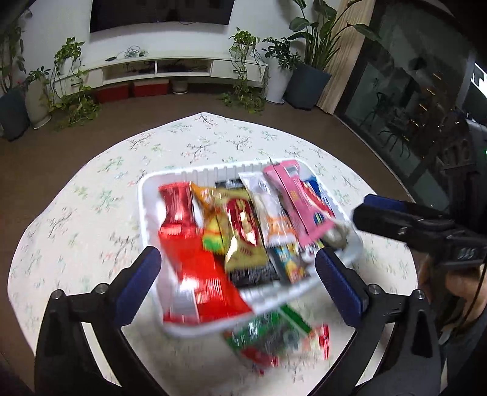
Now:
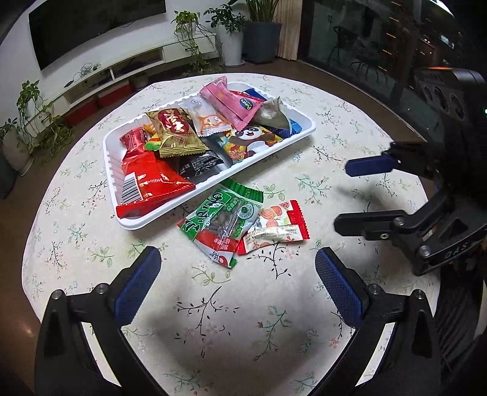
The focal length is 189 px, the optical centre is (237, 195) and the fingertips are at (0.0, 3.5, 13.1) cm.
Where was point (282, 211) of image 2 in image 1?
[316, 336]
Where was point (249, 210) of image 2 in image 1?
[294, 338]
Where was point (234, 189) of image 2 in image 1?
[283, 310]
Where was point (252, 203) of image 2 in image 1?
[298, 331]
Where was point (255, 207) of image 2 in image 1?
[300, 336]
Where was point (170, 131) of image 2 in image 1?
[240, 238]
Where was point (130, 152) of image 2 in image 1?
[172, 220]
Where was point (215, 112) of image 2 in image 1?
[282, 212]
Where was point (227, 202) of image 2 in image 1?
[275, 323]
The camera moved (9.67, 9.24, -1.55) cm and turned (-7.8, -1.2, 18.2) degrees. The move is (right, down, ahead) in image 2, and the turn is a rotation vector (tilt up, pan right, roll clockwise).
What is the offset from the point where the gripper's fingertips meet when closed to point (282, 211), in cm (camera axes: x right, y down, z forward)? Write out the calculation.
Match in image 1: (316, 336)
Lens distortion: too large to triangulate
Estimated depth ≈ 20.2 cm
Right of the camera = (x - centre x) * depth / focal length = (282 - 237) * 20.2 / 189 = 4.8 cm
Down from the camera = (y - centre y) * depth / focal length = (211 - 195) * 20.2 / 189 = 1.7 cm
From the fingertips = (right, down, depth) - fingertips = (4.8, 1.7, 20.2) - (0.0, 3.5, 13.1) = (4.8, -1.8, 7.1) cm
If I closed now, would that point be between the fingertips? no
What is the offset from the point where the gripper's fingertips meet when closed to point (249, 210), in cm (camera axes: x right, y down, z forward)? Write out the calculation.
Match in image 1: (294, 338)
Lens distortion: too large to triangulate
Estimated depth ≈ 19.7 cm
Right of the camera = (x - centre x) * depth / focal length = (249 - 237) * 19.7 / 189 = 1.3 cm
Down from the camera = (y - centre y) * depth / focal length = (210 - 195) * 19.7 / 189 = 1.6 cm
From the fingertips = (right, down, depth) - fingertips = (1.3, 1.6, 19.7) - (0.0, 3.5, 13.1) = (1.3, -1.9, 6.6) cm
If I closed now, would that point be between the fingertips? no
